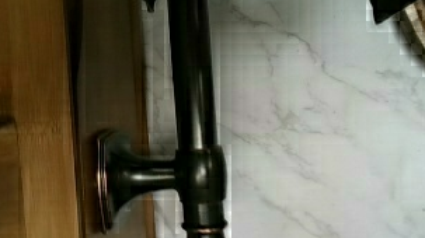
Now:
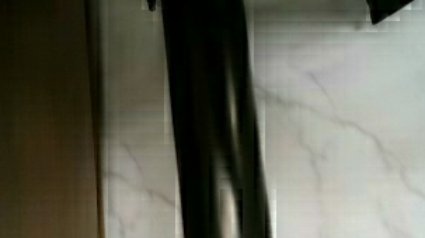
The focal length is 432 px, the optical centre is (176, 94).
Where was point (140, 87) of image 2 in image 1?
[164, 14]
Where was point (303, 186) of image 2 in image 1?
[262, 73]
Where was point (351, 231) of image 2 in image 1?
[290, 99]
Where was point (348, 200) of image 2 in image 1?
[289, 81]
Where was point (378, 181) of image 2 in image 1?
[307, 69]
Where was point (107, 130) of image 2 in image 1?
[144, 41]
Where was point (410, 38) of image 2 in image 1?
out of view
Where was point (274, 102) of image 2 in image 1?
[247, 22]
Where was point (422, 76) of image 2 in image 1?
[339, 4]
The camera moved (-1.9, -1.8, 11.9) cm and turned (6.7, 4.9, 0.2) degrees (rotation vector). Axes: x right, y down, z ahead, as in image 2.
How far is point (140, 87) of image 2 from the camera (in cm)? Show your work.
Match in image 1: (164, 14)
Lens distortion: small
Without the rotation = (164, 14) rotated by (-6.7, -4.9, -0.2) degrees = (127, 65)
Disparity in y = 65 - 87 = -22 px
Pixels from centre = 65 - 94 = -29 px
Depth = (focal length × move down - pixels from centre × move ahead) / disparity = (432 × (-1.8) - (-29) × 11.9) / (-22) = (-777.6 - (-345.1)) / (-22) = -432.5 / (-22) = 19.7 cm
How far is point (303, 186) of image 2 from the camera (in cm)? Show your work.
Match in image 1: (262, 73)
Lens distortion: small
Without the rotation = (262, 73) rotated by (-6.7, -4.9, -0.2) degrees = (224, 123)
Disparity in x = 224 - 303 = -79 px
Pixels from centre = 224 - 176 = 48 px
Depth = (focal length × move right - pixels from centre × move ahead) / disparity = (432 × (-1.9) - 48 × 11.9) / (-79) = (-820.8 - 571.2) / (-79) = -1392 / (-79) = 17.6 cm
